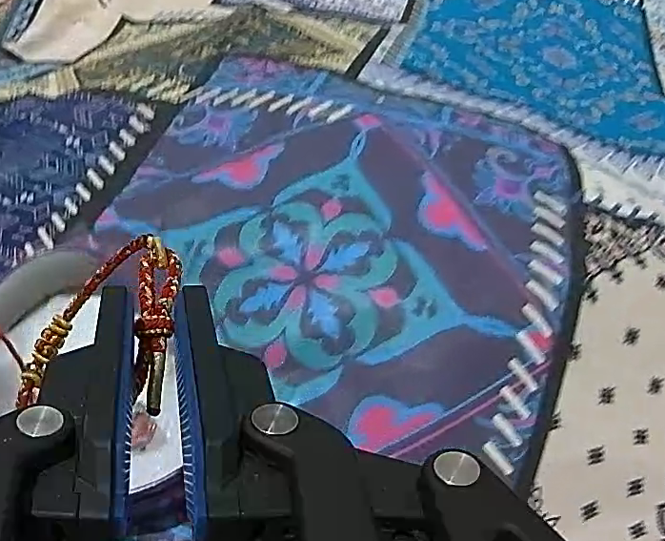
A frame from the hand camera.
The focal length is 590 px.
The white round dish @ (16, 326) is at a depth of 20 cm.
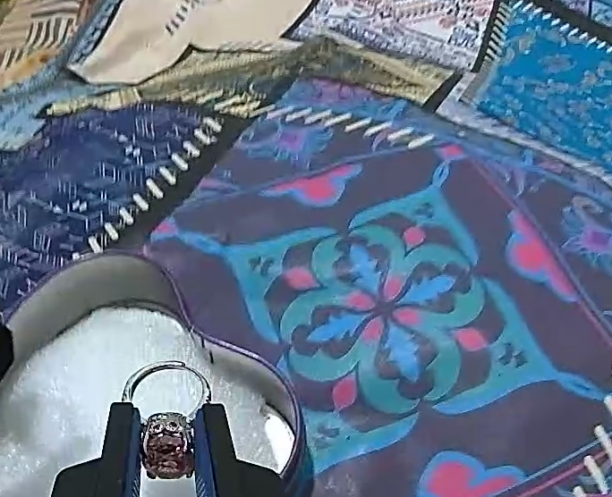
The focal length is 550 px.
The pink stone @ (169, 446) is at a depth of 11 cm.
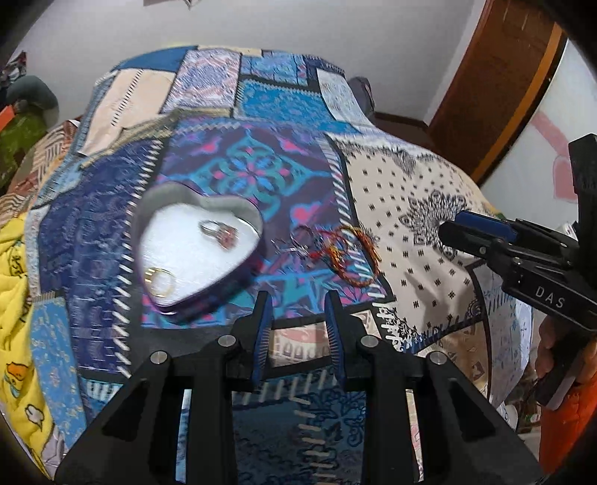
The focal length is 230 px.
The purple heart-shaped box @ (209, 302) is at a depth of 14 cm.
